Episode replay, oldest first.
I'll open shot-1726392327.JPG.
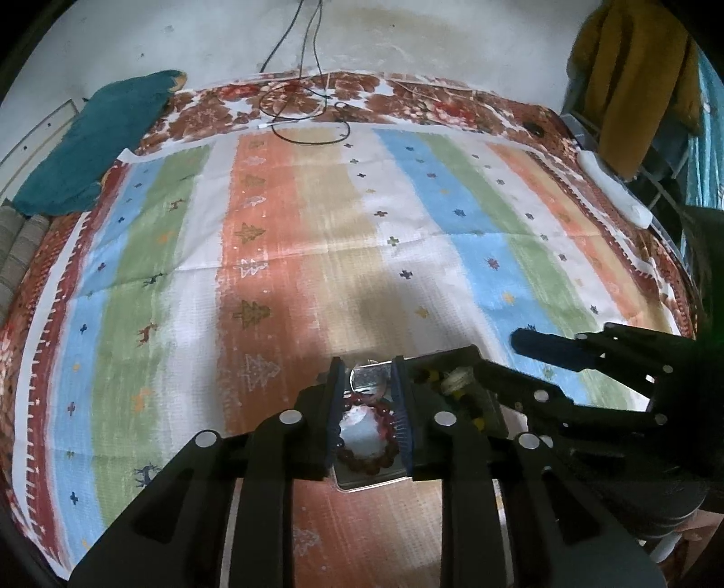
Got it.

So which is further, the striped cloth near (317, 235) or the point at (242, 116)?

point at (242, 116)

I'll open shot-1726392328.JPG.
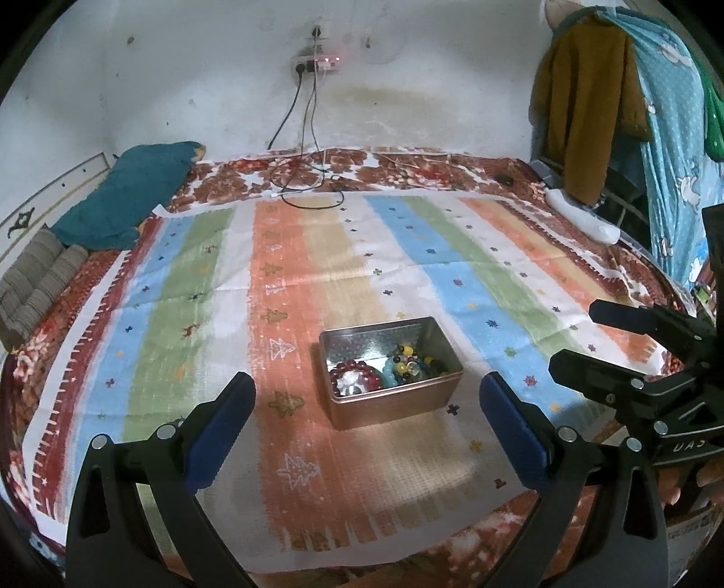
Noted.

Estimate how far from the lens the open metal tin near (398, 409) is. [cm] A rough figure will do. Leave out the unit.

28

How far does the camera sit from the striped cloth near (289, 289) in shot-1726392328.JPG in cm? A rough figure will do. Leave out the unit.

45

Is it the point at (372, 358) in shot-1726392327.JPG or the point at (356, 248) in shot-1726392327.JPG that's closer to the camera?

point at (372, 358) in shot-1726392327.JPG

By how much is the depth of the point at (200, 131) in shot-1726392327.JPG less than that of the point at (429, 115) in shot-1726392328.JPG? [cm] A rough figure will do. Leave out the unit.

48

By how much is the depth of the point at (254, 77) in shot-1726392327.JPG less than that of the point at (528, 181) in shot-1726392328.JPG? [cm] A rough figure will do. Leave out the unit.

40

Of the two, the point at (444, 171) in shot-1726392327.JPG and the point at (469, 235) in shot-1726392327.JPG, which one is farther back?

point at (444, 171) in shot-1726392327.JPG

